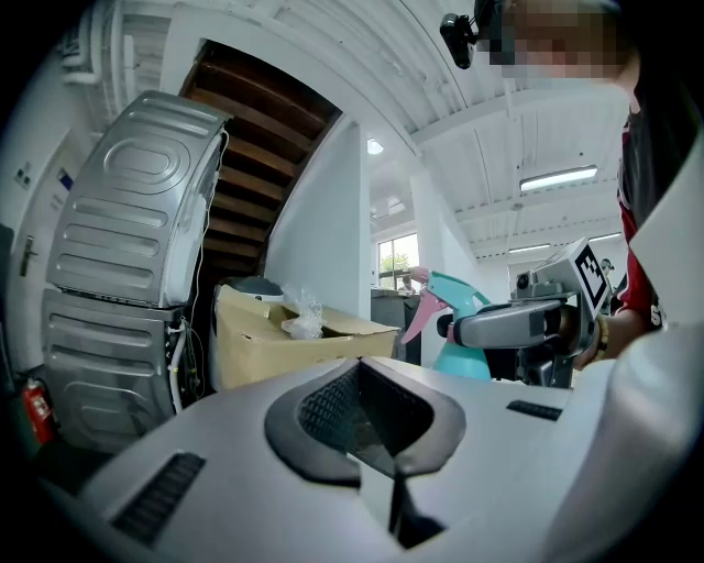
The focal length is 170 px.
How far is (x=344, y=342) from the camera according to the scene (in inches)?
17.69

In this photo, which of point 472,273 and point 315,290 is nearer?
point 315,290

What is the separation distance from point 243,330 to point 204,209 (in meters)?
0.612

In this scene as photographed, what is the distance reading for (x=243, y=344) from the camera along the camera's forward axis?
30.3cm

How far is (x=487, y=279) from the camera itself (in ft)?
16.724

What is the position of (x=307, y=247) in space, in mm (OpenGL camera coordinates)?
(-386, 259, -1350)

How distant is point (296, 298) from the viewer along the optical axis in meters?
0.542

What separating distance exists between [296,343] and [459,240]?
4.076 metres

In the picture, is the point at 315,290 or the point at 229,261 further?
the point at 229,261

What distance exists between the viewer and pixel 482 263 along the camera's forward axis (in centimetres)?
528.9

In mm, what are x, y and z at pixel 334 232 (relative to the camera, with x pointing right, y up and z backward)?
(-126, 315, -1099)

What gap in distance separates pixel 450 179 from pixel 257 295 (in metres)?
2.722

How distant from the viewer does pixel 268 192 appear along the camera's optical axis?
1415 millimetres

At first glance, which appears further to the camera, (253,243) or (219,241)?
(253,243)

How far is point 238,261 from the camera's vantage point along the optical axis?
6.165 ft

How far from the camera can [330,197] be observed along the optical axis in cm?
121.4

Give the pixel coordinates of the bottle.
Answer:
(462, 363)

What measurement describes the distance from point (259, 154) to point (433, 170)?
193.7 centimetres
